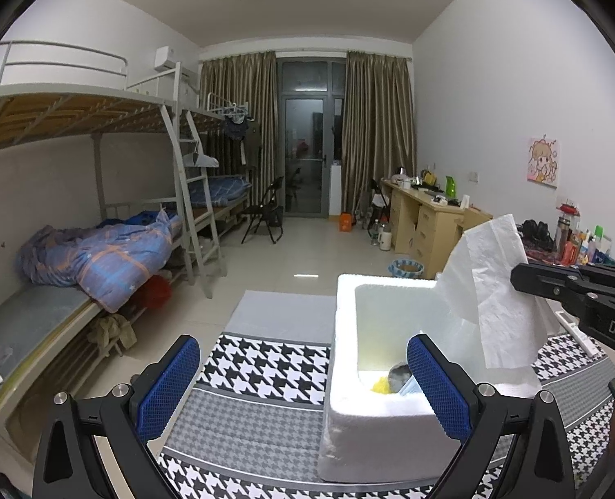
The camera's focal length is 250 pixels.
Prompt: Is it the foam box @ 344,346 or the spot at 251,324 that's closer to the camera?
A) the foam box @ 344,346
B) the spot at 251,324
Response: A

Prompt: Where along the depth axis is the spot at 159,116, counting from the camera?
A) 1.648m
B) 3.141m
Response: A

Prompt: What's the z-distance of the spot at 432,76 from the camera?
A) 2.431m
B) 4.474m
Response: A

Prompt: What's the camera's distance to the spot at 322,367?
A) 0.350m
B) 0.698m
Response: A

